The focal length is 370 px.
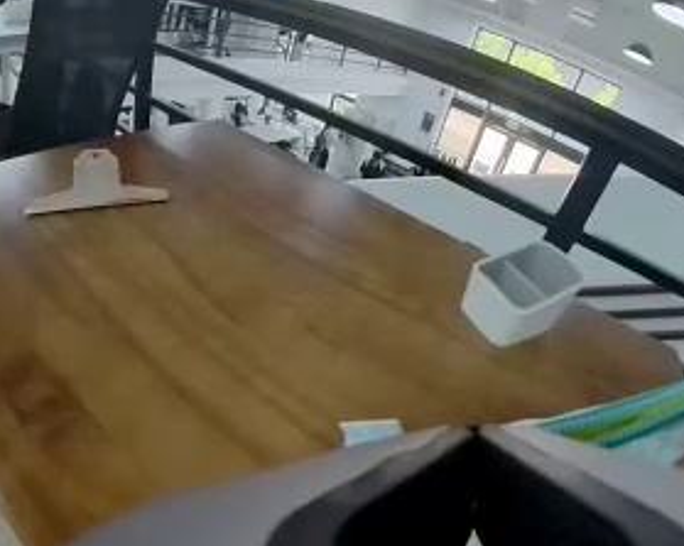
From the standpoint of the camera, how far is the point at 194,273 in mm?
415

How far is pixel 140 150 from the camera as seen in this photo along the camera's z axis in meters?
0.623

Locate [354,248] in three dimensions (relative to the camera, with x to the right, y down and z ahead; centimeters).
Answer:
(1.6, -3.3, 50.8)

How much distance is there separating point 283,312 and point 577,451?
338 mm

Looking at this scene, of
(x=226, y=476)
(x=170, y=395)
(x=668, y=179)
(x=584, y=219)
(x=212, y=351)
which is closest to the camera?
(x=226, y=476)

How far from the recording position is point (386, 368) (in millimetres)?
352

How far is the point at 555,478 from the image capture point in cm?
6.6

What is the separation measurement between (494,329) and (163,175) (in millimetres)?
526

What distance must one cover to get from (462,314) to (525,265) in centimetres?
11.6

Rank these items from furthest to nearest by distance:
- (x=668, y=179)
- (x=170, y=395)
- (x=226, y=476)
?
(x=668, y=179) → (x=170, y=395) → (x=226, y=476)

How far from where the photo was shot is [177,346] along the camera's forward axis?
335 mm

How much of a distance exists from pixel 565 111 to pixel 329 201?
42.9 cm

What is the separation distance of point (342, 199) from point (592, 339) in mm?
451

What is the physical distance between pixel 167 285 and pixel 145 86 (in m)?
1.180

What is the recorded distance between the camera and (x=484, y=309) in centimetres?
40.4

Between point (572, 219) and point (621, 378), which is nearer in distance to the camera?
point (621, 378)

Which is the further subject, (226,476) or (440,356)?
(440,356)

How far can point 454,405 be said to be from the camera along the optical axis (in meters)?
0.326

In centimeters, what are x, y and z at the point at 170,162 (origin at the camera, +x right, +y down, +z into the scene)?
(-28.9, -17.4, 60.9)

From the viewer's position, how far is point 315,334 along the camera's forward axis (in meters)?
0.375

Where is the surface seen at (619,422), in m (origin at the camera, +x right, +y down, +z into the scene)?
(0.123, 0.074, 0.133)

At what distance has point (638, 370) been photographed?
0.389 meters
